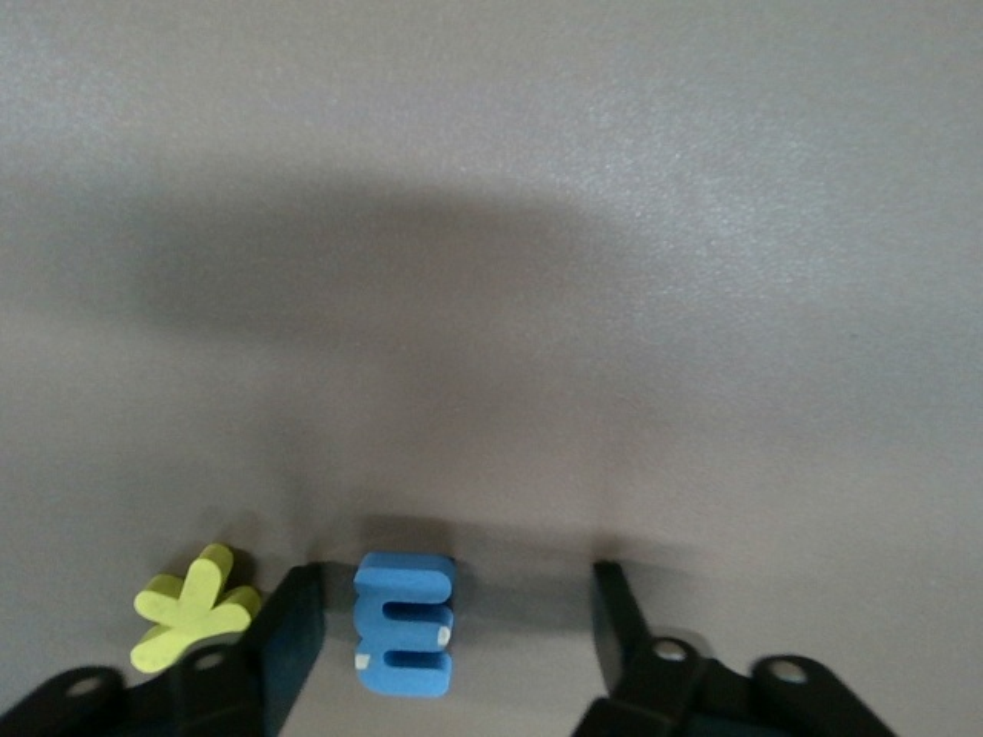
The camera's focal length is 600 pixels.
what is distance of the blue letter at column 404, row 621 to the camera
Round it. 15 cm
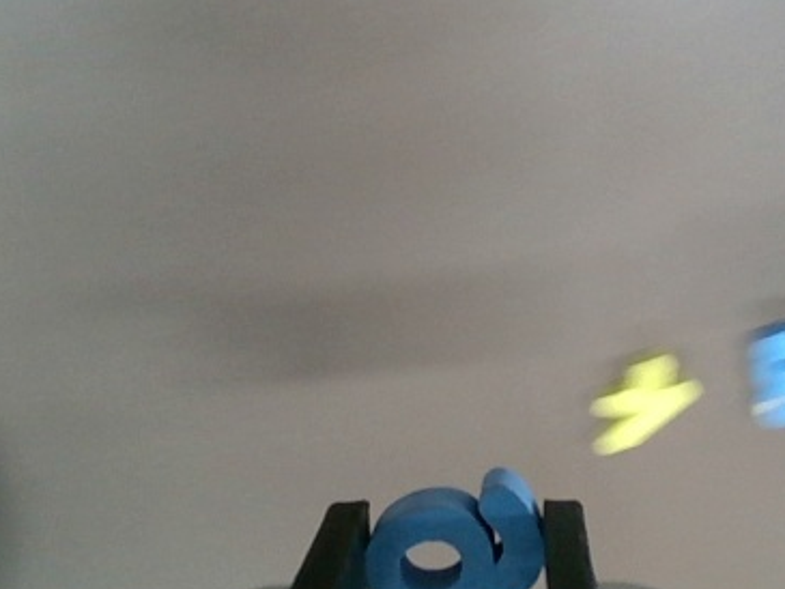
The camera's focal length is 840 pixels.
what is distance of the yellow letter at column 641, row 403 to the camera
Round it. 28 cm
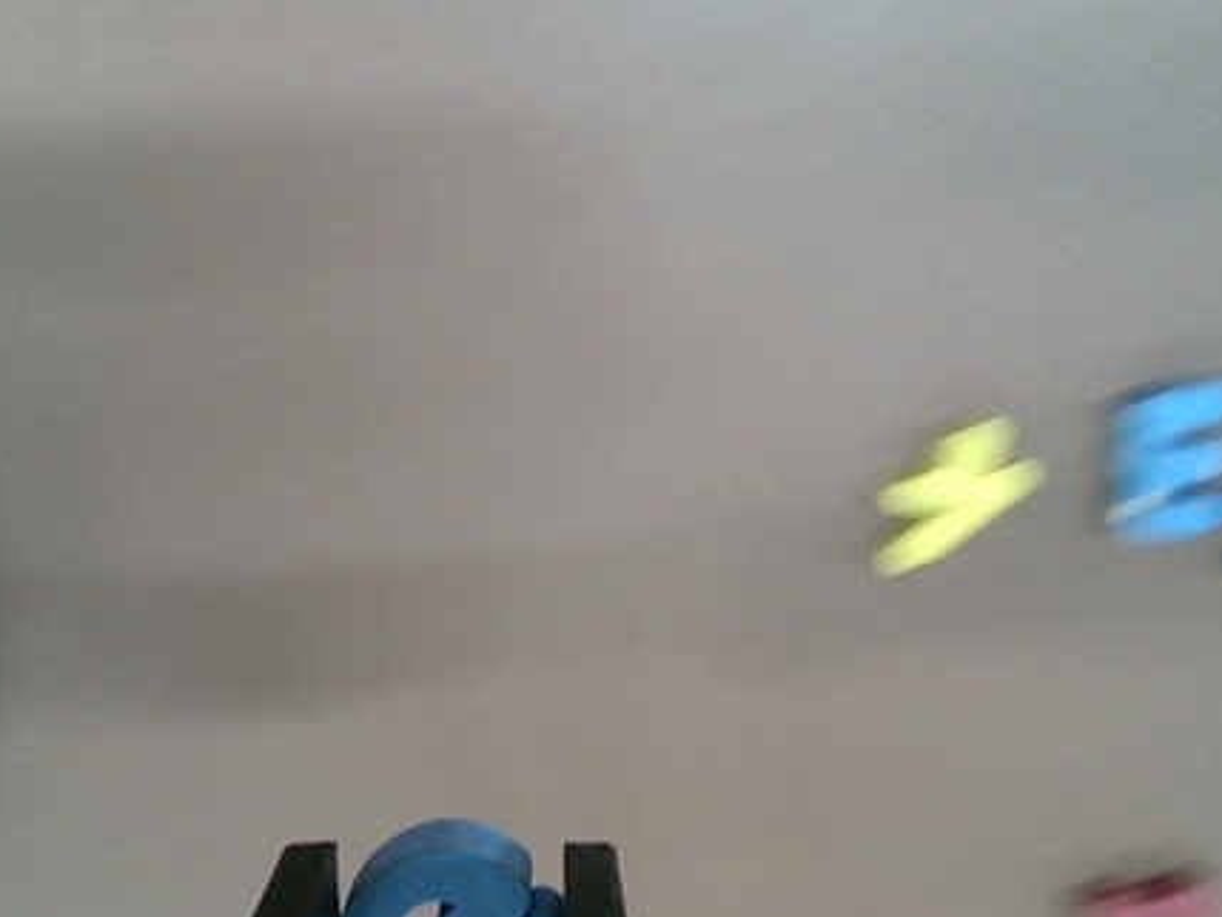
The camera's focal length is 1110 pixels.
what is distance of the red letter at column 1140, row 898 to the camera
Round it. 31 cm
